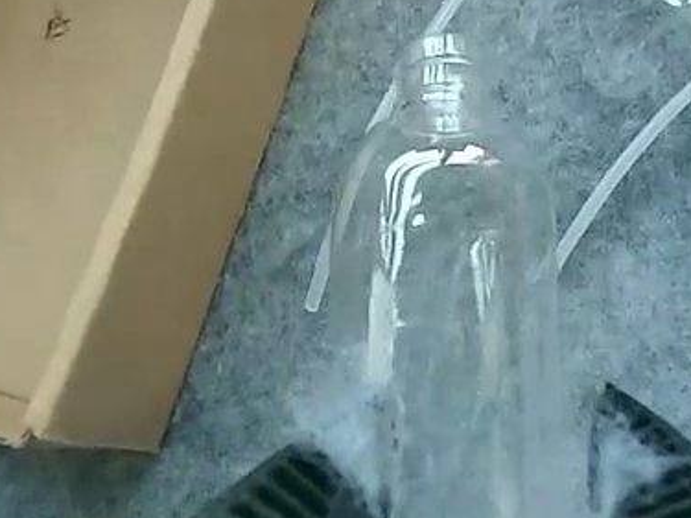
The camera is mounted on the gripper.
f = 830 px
### Tell me the distance from the viewpoint to point (669, 270).
16.1 centimetres

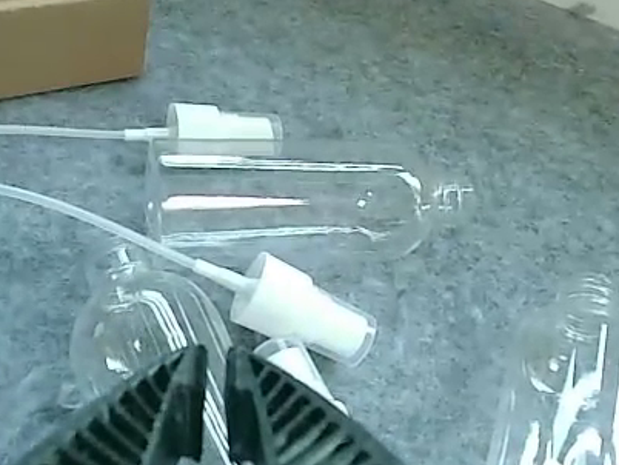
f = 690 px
### Tell me the distance from the viewpoint to point (154, 94).
28.2 centimetres

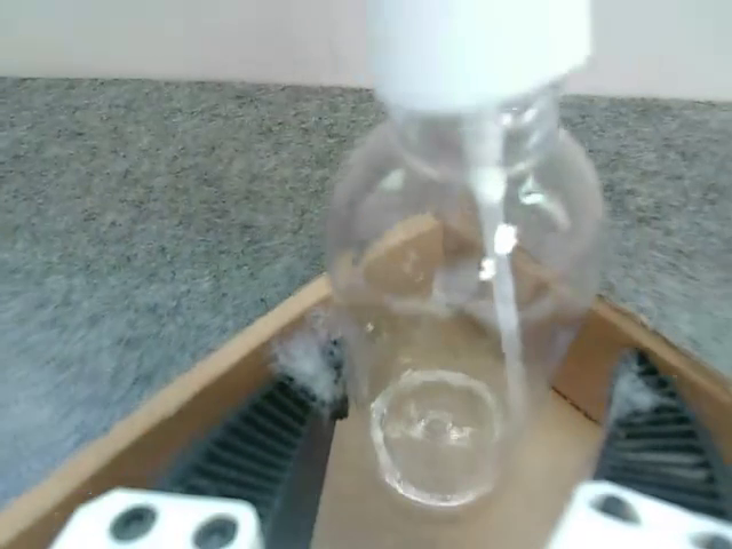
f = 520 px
### Tell me the distance from the viewpoint to point (213, 217).
20.2 centimetres

